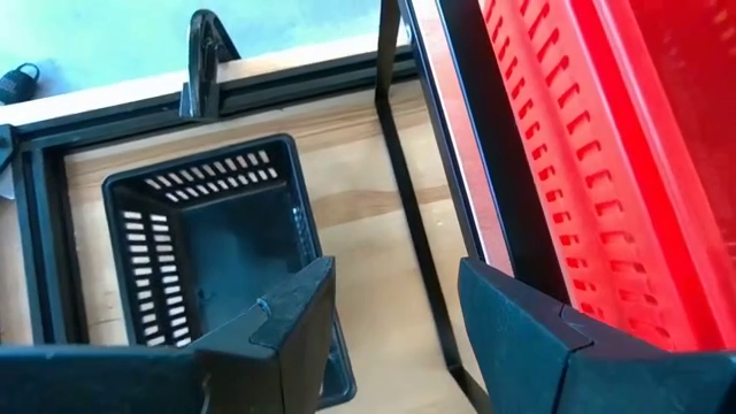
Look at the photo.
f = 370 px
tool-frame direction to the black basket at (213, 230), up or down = down
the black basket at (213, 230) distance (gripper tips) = 0.195 metres
